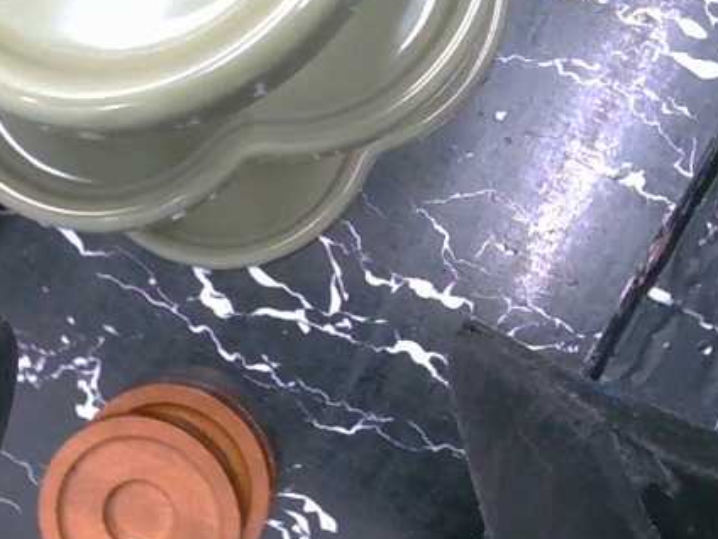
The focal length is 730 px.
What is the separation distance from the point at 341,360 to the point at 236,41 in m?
0.282

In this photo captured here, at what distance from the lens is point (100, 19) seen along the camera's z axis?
0.475 feet

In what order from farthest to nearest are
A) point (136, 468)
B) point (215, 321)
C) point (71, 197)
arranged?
point (215, 321) → point (136, 468) → point (71, 197)

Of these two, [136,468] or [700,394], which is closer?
[136,468]

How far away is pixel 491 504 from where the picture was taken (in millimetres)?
131

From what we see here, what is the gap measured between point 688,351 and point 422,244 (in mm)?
143

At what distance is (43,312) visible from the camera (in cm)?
39.9

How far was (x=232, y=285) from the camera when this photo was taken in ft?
1.305

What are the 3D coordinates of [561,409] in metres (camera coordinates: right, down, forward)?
(0.026, 0.018, 0.103)

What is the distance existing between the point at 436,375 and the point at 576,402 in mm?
302

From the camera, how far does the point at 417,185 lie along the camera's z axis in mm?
393

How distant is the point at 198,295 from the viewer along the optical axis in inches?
15.68

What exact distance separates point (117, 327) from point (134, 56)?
285 mm

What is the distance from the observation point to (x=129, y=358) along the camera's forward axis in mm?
401

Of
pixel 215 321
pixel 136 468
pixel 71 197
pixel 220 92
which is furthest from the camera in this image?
pixel 215 321

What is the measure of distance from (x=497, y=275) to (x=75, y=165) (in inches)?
8.95

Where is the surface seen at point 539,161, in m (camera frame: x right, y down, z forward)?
(0.090, -0.056, 0.392)

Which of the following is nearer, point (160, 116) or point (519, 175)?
point (160, 116)

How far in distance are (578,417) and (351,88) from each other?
0.176m

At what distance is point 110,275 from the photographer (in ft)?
1.304

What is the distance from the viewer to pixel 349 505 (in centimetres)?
40.8

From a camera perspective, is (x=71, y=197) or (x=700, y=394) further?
(x=700, y=394)

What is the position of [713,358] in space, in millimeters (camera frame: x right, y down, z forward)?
(176, 44, 402)
